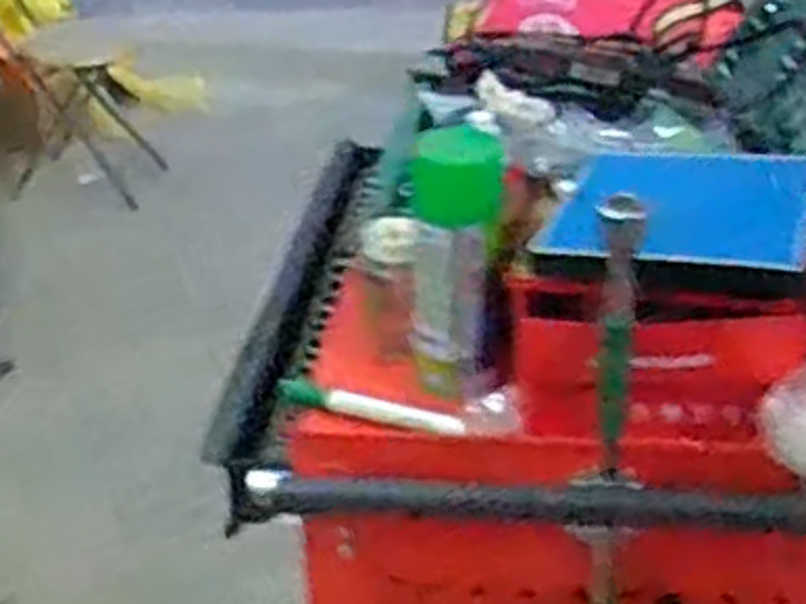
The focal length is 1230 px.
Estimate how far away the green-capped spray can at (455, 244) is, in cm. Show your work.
Edges: (455, 124), (455, 399)
Actual size ~ 19.9 cm
Apparent size = 399 - 124 = 275 px
Depth = focal length * actual size / apparent size = 1230 * 19.9 / 275 = 89.0 cm
